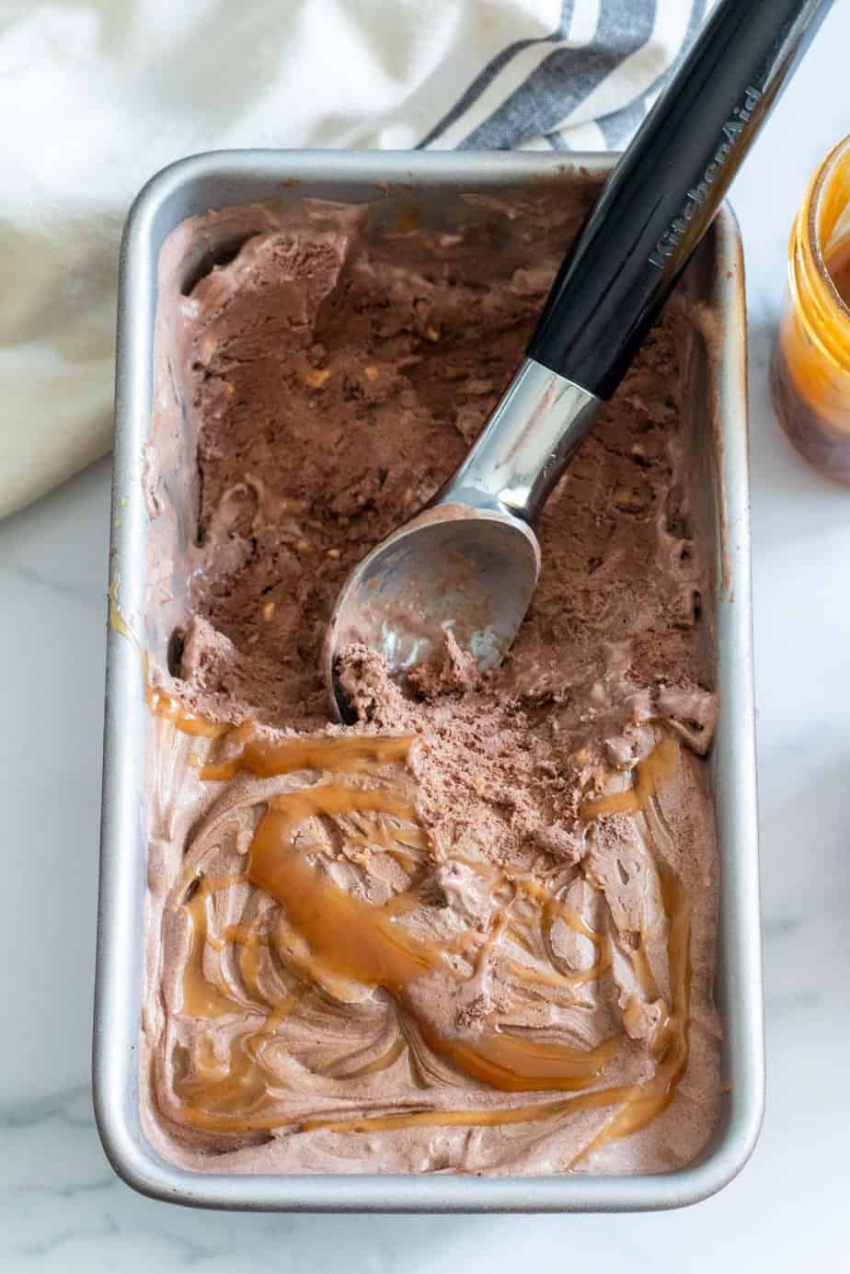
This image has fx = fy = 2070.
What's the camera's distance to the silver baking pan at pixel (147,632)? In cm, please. 46.8 cm.
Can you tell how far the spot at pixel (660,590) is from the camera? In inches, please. 18.9 in.
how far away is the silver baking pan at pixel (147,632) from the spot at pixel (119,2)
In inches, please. 6.1 in.
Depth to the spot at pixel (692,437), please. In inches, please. 19.2 in.
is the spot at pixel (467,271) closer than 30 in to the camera Yes.
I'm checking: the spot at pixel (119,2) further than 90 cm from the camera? No.
